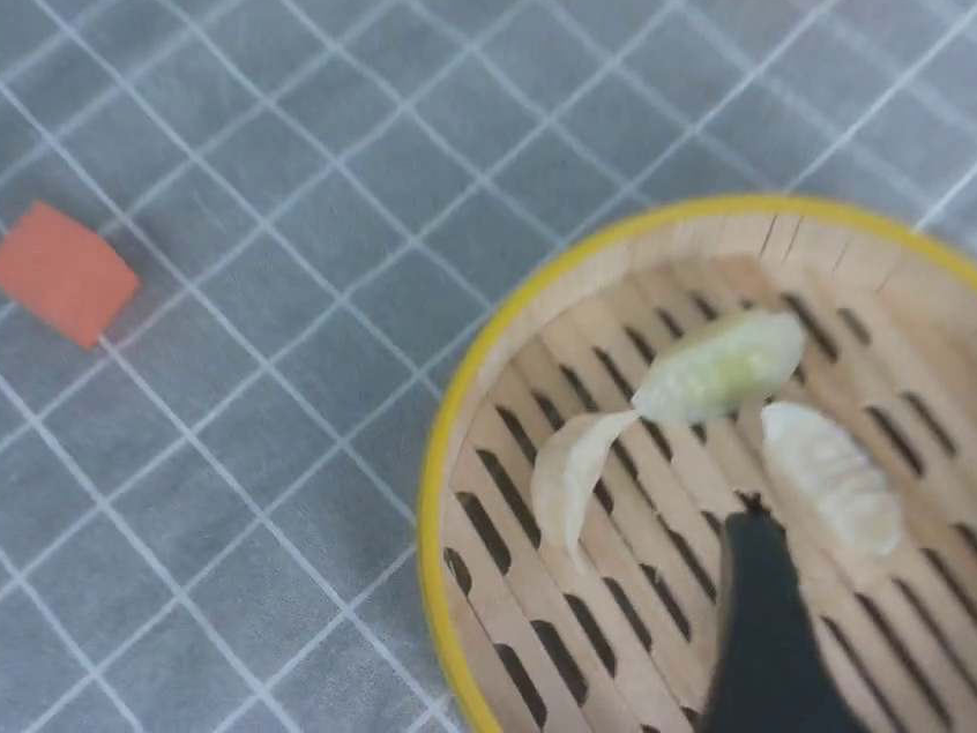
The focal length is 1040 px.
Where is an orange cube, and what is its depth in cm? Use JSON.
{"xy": [57, 269], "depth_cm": 42.4}
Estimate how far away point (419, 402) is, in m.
0.430
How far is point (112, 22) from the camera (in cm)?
52.1
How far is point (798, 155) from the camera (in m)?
0.459
